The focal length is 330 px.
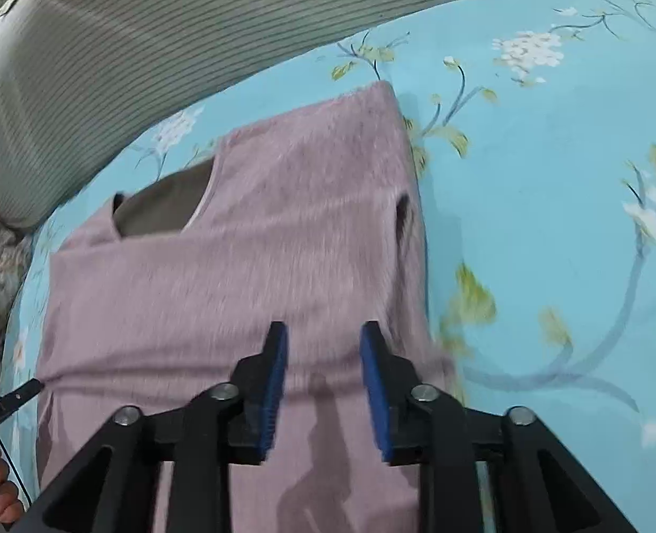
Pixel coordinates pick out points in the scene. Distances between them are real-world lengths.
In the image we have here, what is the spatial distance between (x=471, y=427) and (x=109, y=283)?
343 mm

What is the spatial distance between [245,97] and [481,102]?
0.27m

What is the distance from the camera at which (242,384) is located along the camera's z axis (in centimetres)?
8.5

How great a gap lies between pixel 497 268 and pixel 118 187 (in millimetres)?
459

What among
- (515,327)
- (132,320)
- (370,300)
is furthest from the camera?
(132,320)

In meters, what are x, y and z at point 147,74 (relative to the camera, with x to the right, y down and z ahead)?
(-0.236, -0.248, 0.327)

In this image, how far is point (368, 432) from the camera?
14.0 centimetres

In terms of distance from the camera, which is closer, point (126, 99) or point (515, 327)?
point (515, 327)

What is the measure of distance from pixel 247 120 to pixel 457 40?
234mm

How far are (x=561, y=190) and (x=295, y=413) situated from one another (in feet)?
0.63

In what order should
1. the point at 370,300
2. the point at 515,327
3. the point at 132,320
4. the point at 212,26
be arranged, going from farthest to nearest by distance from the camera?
the point at 212,26
the point at 132,320
the point at 370,300
the point at 515,327

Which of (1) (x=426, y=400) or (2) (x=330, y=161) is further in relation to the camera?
(2) (x=330, y=161)

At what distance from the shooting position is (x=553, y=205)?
0.15 metres

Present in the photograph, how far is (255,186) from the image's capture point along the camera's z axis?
254mm

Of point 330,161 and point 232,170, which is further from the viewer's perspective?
point 232,170

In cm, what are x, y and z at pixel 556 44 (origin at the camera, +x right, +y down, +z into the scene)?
(21.3, -19.9, 19.3)

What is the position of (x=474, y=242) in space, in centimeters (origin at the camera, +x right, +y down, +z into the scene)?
(7.7, -1.2, 16.1)

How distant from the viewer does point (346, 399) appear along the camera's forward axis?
0.15 meters

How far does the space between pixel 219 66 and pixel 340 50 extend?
15.4 centimetres

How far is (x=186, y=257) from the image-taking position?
0.26 m

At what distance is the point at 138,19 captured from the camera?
26.2 cm

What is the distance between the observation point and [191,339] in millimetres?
207

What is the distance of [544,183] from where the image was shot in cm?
15.6
